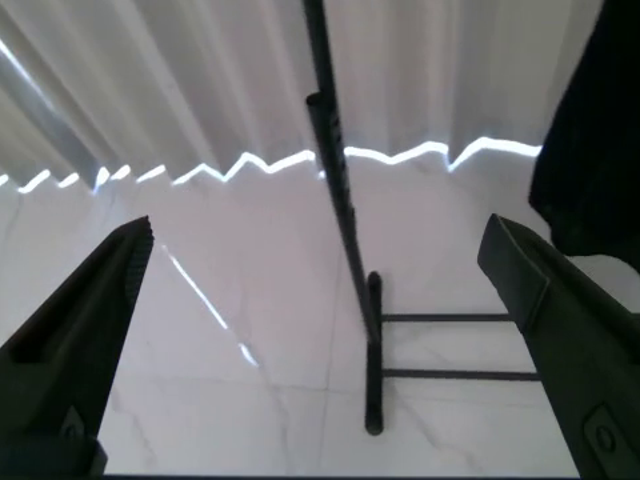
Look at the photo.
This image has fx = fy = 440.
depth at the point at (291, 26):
1077 mm
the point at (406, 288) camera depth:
1173 mm
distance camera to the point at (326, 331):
1132 mm
